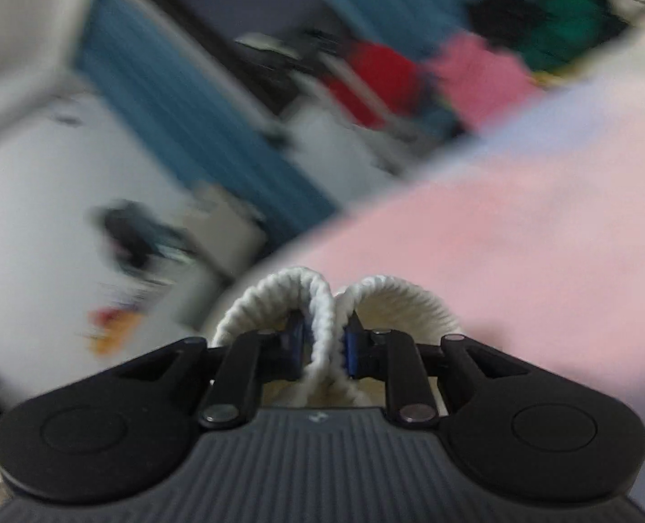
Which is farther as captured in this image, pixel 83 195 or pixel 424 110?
pixel 83 195

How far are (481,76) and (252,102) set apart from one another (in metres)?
1.355

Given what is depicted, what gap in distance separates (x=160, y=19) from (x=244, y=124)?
0.944 m

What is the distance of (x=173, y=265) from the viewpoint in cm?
197.5

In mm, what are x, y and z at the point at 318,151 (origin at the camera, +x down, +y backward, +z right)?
(-626, -1857, -22)

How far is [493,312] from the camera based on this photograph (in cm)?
24.5

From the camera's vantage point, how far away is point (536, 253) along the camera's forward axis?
9.46 inches

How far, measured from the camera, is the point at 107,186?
1.819 m

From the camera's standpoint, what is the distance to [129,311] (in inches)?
59.69

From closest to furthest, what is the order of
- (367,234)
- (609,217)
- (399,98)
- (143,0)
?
(609,217) < (367,234) < (399,98) < (143,0)

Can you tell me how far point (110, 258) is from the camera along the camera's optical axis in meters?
1.707

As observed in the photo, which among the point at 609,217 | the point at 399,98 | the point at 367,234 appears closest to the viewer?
the point at 609,217

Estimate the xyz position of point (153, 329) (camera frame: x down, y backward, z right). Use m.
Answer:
(0.308, -1.342, -0.744)

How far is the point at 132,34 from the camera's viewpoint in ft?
4.895

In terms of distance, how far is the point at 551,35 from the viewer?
666 millimetres

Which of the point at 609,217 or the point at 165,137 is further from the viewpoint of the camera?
the point at 165,137

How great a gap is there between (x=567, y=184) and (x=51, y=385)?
6.624ft

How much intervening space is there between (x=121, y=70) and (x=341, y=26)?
1493 mm

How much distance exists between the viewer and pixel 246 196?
6.881 ft

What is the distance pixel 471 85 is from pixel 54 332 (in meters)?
2.215

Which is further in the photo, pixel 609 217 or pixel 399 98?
pixel 399 98

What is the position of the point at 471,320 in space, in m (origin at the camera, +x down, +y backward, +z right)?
(0.050, -0.260, 0.124)

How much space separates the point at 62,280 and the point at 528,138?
2042mm
